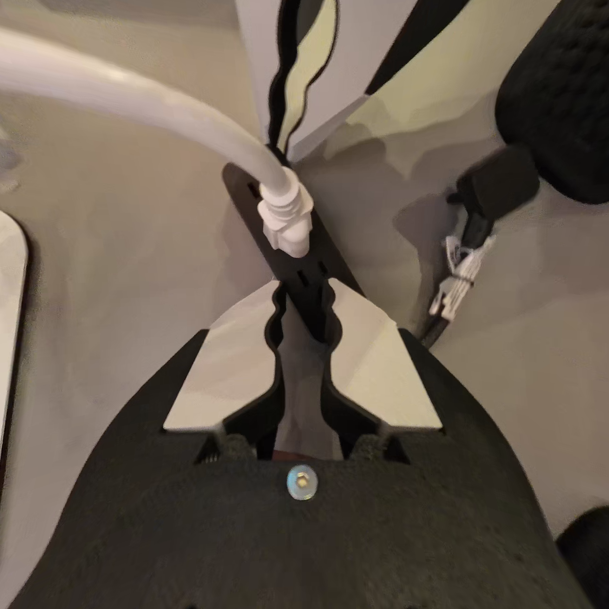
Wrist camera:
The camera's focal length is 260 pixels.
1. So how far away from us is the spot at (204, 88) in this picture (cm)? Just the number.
17.1
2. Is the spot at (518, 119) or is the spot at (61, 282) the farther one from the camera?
spot at (518, 119)
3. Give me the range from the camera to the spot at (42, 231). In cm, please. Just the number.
15.5
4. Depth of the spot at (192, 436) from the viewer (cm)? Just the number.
6.0
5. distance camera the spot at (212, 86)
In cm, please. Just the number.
17.2
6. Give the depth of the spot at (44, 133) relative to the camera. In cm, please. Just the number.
15.9
